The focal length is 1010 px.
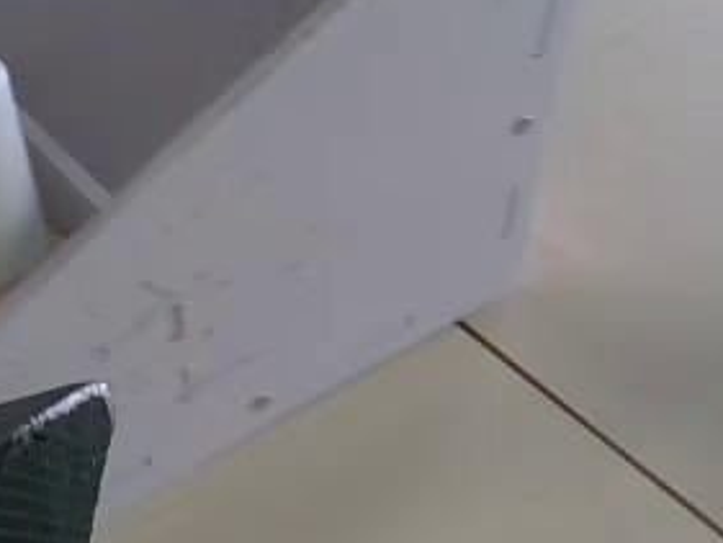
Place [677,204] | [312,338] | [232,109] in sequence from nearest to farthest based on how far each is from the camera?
[232,109] → [312,338] → [677,204]

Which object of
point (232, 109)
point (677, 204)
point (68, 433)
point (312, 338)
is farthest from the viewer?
point (677, 204)

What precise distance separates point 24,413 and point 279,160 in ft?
0.443

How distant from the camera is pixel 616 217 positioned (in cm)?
36.9

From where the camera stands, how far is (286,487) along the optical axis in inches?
10.44

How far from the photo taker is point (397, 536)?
25.5 centimetres

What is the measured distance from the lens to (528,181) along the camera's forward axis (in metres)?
0.298

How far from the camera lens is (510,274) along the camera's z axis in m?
0.323

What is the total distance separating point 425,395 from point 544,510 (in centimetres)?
5.0

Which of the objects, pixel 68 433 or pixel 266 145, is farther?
pixel 266 145

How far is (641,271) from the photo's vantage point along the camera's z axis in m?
0.347

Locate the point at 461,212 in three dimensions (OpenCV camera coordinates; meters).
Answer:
(0.028, -0.016, 0.282)

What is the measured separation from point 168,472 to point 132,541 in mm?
20

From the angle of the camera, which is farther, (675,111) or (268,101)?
(675,111)

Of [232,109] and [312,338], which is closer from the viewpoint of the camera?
[232,109]

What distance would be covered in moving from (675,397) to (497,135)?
0.098 meters

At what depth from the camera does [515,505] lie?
266 mm

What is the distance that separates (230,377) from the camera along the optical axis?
25.1cm

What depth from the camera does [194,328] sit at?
0.756ft

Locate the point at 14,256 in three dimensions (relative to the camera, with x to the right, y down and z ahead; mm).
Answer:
(-70, -3, 206)

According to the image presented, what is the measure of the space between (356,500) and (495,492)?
38 mm

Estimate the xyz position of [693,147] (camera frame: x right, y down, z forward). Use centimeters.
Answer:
(13.3, -4.9, 40.9)

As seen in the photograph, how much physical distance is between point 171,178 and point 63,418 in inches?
4.56
